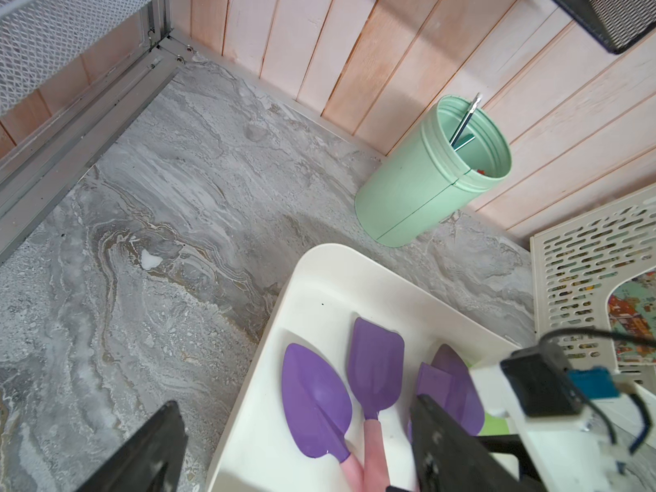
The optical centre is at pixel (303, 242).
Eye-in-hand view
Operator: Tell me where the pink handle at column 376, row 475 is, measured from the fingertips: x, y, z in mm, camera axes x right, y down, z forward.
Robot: [70, 136, 149]
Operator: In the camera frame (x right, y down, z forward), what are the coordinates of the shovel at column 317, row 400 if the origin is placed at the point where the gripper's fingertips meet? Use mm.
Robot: [19, 86, 174]
